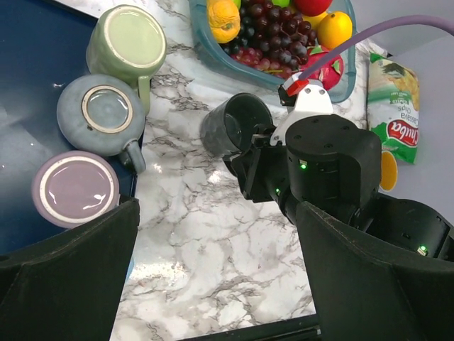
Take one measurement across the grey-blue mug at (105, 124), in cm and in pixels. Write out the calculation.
True size ~ 8.8 cm
Edges: (94, 152), (123, 82)
Size in the image = sqrt((123 - 94)**2 + (152 - 82)**2) = 76 px
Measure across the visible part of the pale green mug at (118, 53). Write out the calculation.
True size ~ 8.7 cm
Edges: (89, 44), (160, 66)
Size in the image = sqrt((160 - 89)**2 + (66 - 44)**2) = 74 px
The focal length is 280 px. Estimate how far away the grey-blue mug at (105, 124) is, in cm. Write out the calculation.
Depth = focal length * true size / size in the image = 280 * 8.8 / 76 = 32.4 cm
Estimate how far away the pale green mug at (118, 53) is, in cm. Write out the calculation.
Depth = focal length * true size / size in the image = 280 * 8.7 / 74 = 32.9 cm
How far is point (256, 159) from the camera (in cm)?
32.3
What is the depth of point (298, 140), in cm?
22.3
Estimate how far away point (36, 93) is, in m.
0.34
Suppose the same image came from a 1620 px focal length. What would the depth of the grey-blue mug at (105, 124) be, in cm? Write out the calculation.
Depth = focal length * true size / size in the image = 1620 * 8.8 / 76 = 187.6 cm
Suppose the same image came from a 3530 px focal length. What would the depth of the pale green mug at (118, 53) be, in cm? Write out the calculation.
Depth = focal length * true size / size in the image = 3530 * 8.7 / 74 = 415.0 cm
